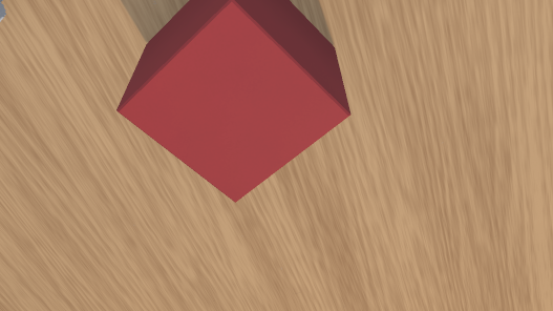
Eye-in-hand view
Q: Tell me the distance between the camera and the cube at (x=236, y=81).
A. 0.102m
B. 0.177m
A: B. 0.177m
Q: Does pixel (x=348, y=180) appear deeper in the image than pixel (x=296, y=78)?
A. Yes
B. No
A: A. Yes
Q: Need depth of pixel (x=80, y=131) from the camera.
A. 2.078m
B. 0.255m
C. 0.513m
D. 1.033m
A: B. 0.255m
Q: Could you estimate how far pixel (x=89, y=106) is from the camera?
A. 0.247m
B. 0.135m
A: A. 0.247m
